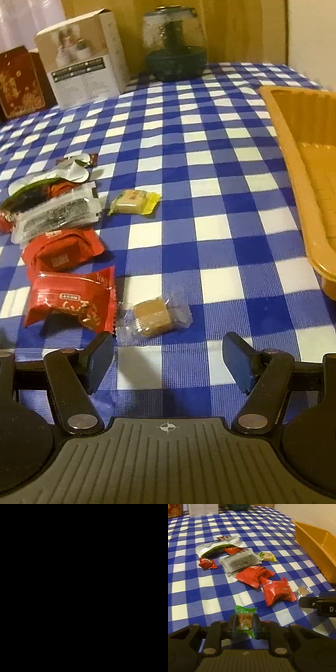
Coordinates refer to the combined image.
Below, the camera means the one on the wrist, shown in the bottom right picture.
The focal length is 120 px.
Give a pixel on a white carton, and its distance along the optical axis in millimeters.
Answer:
(204, 506), 410 millimeters

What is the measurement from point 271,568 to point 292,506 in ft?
1.81

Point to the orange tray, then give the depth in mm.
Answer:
(311,537), 299 mm

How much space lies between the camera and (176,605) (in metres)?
0.17

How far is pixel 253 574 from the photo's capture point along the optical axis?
0.22 metres

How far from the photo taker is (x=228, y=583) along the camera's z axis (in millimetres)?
228

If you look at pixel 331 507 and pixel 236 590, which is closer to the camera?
pixel 236 590

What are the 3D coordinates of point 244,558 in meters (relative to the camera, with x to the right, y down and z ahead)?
(-0.014, -0.060, 0.247)

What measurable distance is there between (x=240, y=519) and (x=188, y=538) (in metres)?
0.24

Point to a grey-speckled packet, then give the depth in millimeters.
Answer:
(239,562), 240 millimeters

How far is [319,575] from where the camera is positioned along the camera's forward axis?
0.29 metres

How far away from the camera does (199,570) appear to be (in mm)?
238

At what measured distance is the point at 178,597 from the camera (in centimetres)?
18.6

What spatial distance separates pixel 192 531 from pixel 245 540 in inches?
7.20

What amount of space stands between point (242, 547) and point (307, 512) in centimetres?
45.8

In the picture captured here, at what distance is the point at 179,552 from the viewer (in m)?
0.26

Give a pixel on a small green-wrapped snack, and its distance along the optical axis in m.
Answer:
(244, 620), 0.139 m

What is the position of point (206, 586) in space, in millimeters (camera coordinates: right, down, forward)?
(-84, -3, 214)

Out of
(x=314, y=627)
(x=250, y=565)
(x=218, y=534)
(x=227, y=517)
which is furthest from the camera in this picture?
(x=227, y=517)

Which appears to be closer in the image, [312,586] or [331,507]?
[312,586]

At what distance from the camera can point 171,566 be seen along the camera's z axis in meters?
0.23
